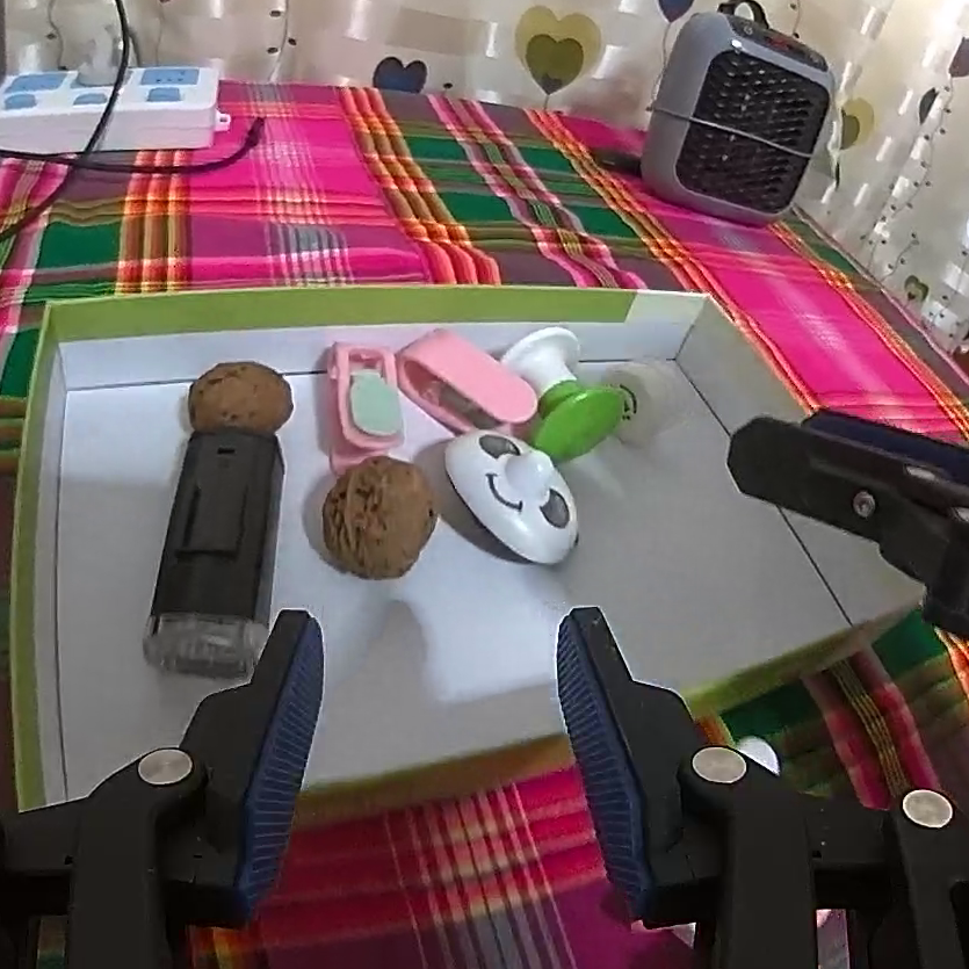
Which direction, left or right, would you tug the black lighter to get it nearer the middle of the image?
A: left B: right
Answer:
B
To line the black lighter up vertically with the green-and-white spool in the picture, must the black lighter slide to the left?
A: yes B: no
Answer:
B
